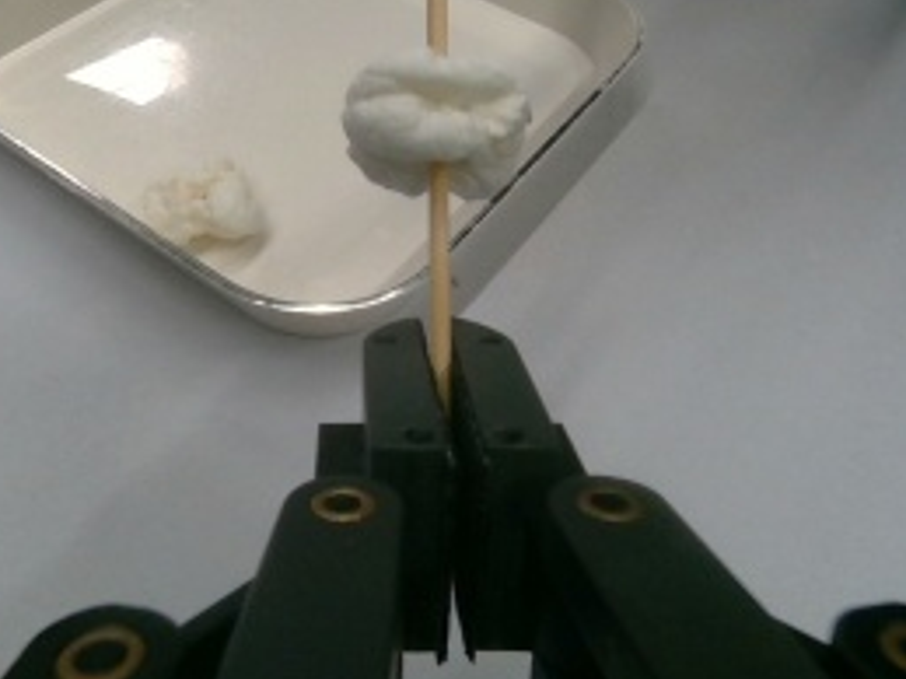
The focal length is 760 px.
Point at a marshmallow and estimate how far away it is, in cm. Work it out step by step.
Location: (432, 106)
Endpoints: (348, 107), (519, 143)
Apparent size = √((519 - 348)² + (143 - 107)²) = 175 px
True size ≈ 2.3 cm
Distance from the camera = focal length × true size / apparent size = 760 × 2.3 / 175 = 10.0 cm
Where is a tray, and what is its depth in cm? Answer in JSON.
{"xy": [155, 50], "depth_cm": 21.6}
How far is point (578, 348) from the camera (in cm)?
16.5
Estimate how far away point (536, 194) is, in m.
0.19
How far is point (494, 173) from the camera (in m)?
0.10
